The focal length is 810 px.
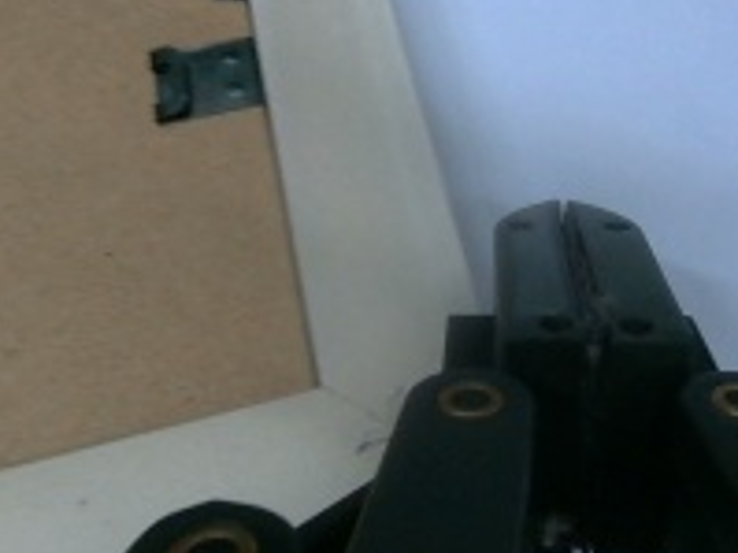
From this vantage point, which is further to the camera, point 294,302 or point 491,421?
point 294,302

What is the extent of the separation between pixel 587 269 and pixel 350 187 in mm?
64

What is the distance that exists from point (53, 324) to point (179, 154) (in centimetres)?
4.0

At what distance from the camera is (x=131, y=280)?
153 mm

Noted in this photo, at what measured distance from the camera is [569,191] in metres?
0.139

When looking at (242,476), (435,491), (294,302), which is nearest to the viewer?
(435,491)

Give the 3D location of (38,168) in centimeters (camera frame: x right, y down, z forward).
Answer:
(-6.5, -2.2, 16.9)

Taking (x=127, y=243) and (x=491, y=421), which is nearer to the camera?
(x=491, y=421)

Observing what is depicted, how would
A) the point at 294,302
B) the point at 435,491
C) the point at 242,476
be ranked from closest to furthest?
the point at 435,491 → the point at 242,476 → the point at 294,302

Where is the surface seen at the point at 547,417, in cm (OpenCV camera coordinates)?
(1.8, 1.4, 7.9)

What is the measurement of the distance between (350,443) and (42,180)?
0.299 ft

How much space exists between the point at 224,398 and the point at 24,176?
0.068m

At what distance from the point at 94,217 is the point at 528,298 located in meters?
0.103

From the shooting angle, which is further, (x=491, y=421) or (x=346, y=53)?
(x=346, y=53)

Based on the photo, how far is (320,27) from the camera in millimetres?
164

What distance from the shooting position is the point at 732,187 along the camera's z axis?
13.6 centimetres

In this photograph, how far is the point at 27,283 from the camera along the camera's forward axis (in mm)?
154

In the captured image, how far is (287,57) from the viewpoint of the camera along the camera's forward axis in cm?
16.4

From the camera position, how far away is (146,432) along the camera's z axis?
13.3 centimetres

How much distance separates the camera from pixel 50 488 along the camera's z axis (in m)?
0.127

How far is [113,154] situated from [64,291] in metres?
0.031

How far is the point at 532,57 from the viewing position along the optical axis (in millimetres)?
152

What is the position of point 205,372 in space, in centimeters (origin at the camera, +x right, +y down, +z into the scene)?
(-2.6, 1.6, 13.9)
